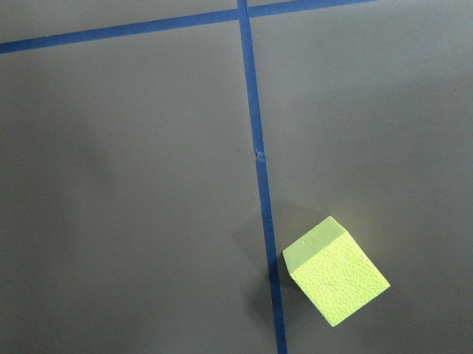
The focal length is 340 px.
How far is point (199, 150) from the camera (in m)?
0.33
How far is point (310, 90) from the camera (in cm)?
32.4
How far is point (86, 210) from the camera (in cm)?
34.2
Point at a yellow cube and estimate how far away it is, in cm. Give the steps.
Position in the image: (336, 271)
Edges: (303, 234), (361, 307)
Size in the image = sqrt((361 - 303)^2 + (307 - 234)^2) = 93 px
Physical size: about 8.2 cm
Distance from the camera = focal length * physical size / size in the image = 340 * 8.2 / 93 = 30.0 cm
